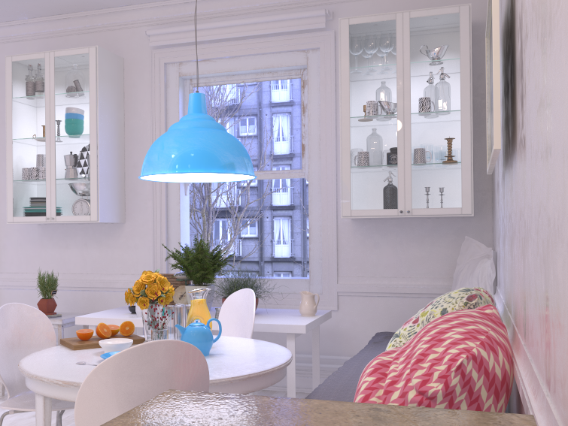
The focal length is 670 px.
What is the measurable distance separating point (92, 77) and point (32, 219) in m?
1.17

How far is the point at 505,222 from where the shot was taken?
114 inches

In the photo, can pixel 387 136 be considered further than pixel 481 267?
Yes

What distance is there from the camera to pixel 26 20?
5.44m

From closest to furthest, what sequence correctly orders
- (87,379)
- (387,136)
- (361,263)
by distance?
1. (87,379)
2. (387,136)
3. (361,263)

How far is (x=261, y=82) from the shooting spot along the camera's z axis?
16.8 feet

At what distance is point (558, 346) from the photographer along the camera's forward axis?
1139mm

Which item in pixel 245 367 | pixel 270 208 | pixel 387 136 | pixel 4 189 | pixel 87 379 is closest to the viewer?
pixel 87 379

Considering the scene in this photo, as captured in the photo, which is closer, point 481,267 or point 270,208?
point 481,267

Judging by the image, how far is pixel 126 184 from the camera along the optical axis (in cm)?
524

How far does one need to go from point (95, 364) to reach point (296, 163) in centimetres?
274

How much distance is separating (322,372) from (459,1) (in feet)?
8.94

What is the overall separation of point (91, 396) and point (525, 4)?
5.04 feet

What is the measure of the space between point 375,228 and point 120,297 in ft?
6.84

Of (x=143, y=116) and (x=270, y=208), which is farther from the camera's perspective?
(x=270, y=208)

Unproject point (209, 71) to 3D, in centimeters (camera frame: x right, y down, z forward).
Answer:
(-57, -108, 511)

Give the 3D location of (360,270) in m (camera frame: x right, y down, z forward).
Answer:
(0.54, 0.40, 4.73)

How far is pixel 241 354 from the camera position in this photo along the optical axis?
2.82 m

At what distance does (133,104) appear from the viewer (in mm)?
5240

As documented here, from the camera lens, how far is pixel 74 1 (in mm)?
5073

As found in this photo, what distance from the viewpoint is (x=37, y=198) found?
16.4 feet

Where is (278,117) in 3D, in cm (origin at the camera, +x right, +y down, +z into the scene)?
(-4, -72, 507)

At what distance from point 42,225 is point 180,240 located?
1.24m
